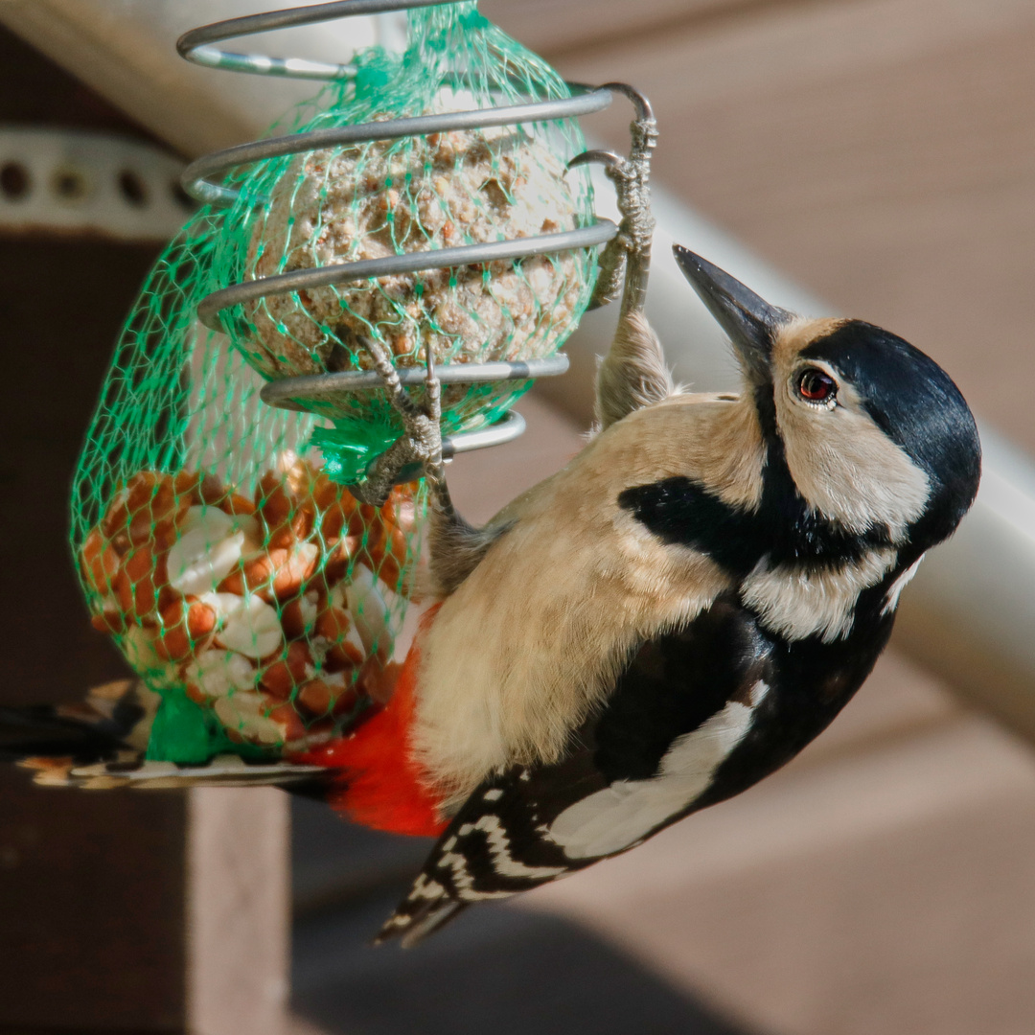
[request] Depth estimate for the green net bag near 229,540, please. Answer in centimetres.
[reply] 33.0 cm
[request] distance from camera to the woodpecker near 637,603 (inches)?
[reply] 13.5 in
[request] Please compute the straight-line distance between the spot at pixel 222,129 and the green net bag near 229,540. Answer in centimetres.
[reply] 8.2 cm
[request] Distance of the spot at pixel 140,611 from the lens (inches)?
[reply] 12.9 in
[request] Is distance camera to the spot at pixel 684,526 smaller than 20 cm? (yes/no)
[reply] No
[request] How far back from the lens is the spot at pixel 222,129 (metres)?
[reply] 0.351 m
